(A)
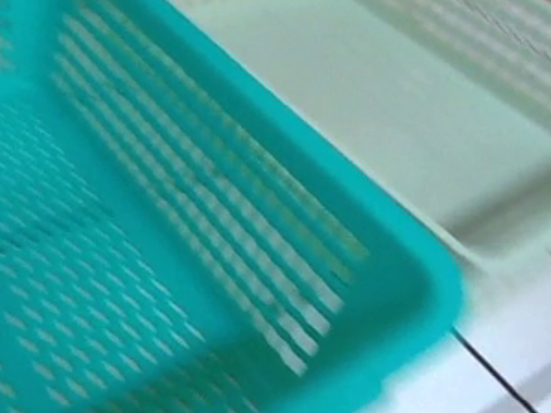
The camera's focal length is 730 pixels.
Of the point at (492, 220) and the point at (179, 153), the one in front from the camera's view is the point at (179, 153).
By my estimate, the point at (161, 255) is 38.1 centimeters from the camera.
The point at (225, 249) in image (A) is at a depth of 35.5 centimeters.
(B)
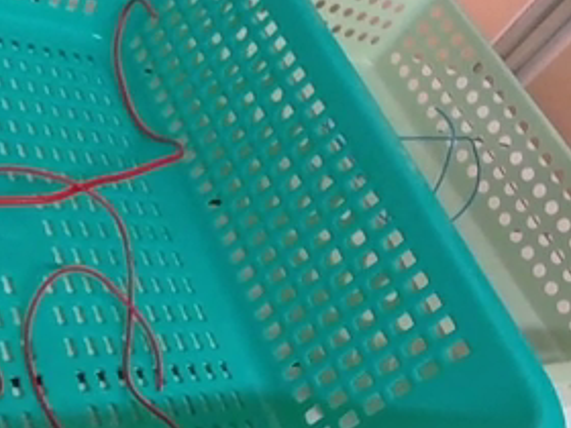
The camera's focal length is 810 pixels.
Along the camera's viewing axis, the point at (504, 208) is 57.6 centimeters out.
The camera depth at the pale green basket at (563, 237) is 54.6 centimeters.
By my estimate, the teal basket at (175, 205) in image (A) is 37.9 centimeters from the camera.
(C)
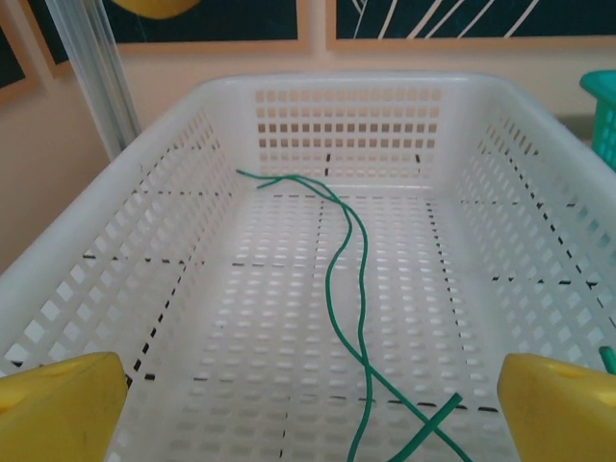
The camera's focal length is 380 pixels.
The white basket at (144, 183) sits 23.7 centimeters from the camera.
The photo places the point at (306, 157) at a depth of 36.8 centimeters.
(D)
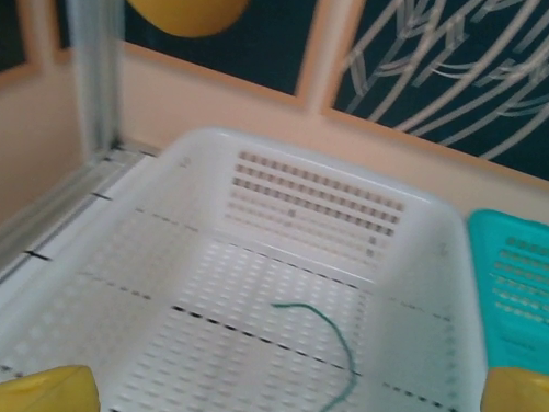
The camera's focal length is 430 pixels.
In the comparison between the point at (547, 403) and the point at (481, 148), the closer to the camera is the point at (547, 403).
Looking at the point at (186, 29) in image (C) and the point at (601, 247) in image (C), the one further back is the point at (186, 29) in image (C).
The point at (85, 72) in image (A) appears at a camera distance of 42.1 centimeters.
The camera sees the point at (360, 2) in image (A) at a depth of 62.7 centimeters.
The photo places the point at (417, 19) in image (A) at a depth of 59.7 centimeters.
